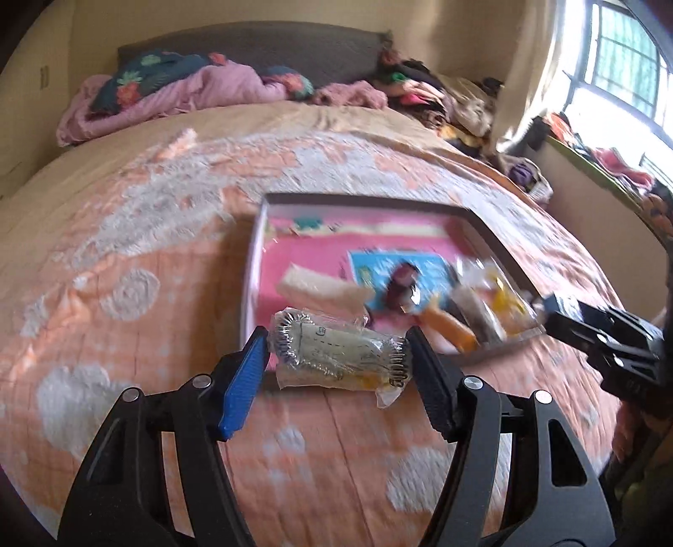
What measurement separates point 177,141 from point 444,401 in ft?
2.243

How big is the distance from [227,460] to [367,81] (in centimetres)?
212.6

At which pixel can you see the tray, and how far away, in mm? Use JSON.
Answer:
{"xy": [252, 269], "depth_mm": 220}

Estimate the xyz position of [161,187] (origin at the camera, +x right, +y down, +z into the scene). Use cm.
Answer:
(-30.5, -14.2, 36.3)

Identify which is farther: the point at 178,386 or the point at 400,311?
the point at 400,311

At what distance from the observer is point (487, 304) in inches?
8.95

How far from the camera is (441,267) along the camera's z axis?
290 mm

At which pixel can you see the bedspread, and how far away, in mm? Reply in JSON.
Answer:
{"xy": [147, 261], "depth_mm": 228}

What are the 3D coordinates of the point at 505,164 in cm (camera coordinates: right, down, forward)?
(104.7, -64.0, 125.9)

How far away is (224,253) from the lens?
259 millimetres

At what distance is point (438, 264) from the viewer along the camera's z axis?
11.62 inches

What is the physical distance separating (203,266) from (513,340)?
0.996 ft

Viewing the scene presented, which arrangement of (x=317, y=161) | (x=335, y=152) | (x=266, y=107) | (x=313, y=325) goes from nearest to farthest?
(x=313, y=325)
(x=317, y=161)
(x=335, y=152)
(x=266, y=107)

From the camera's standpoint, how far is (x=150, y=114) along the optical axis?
867 mm

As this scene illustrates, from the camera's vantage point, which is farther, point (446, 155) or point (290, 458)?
point (446, 155)

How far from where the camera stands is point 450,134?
140.5 centimetres

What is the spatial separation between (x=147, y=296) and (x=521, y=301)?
14.60 inches

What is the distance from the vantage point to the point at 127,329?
177 mm

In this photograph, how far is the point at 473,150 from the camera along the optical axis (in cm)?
145.3
